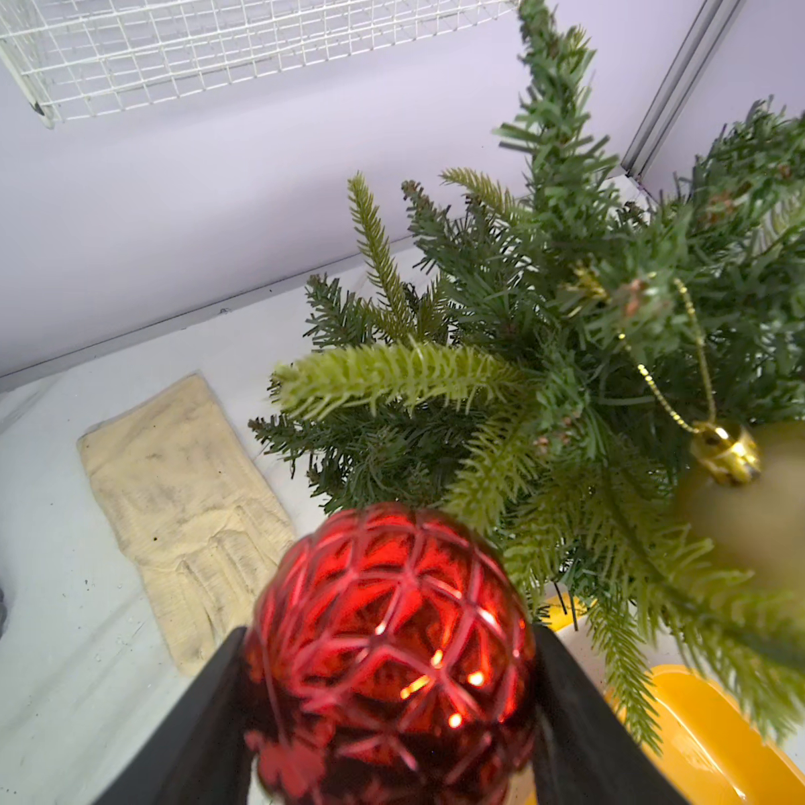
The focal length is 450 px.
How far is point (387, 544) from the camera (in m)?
0.08
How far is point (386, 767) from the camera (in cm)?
6.4
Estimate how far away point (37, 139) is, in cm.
35.5
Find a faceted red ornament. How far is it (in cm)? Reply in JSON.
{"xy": [390, 649], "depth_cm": 6.8}
